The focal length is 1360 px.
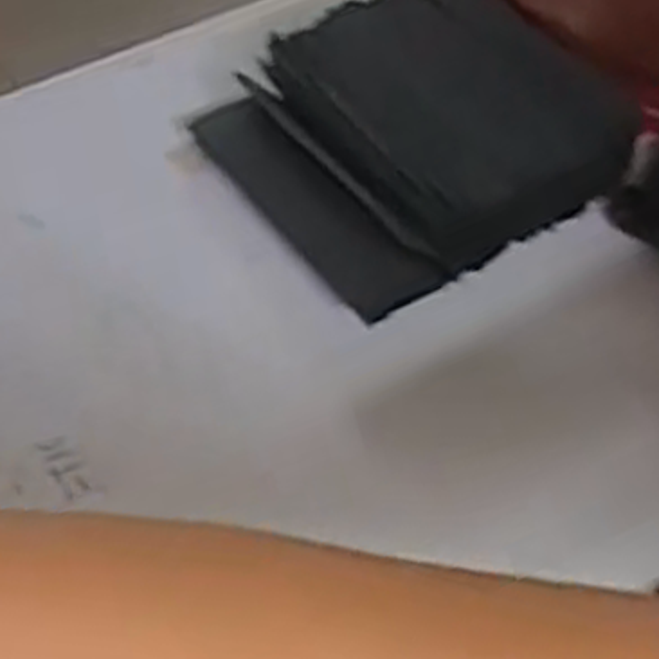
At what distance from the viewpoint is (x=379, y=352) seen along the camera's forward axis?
0.612m

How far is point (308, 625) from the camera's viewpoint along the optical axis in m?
0.314

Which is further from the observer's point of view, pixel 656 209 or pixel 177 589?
pixel 656 209

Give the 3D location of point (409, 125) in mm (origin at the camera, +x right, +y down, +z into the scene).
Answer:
(38, -97, 642)

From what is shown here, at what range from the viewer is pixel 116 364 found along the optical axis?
2.001 feet

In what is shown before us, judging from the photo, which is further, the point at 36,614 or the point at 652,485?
the point at 652,485

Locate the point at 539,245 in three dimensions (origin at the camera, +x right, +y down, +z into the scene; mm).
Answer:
(102, -41, 658)

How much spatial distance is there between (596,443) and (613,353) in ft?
0.137

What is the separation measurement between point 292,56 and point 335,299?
14.5cm

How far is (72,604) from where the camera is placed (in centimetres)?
29.5

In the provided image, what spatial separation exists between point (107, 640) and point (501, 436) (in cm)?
31.9

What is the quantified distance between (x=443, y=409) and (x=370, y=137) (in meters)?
0.136

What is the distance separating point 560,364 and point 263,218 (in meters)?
0.158

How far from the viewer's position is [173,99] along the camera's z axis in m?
0.696

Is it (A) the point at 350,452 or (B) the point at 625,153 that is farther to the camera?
(B) the point at 625,153

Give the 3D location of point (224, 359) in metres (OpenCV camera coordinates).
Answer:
(-0.047, 0.013, 0.612)

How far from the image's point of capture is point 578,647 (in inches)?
12.96

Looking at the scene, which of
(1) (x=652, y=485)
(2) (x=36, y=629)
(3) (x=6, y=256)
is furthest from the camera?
(3) (x=6, y=256)

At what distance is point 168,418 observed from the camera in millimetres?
596

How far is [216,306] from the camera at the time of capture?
62.7cm

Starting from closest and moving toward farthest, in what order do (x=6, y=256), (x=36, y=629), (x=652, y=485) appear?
(x=36, y=629) < (x=652, y=485) < (x=6, y=256)

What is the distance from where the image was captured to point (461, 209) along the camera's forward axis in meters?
0.615

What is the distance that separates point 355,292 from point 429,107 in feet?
0.328
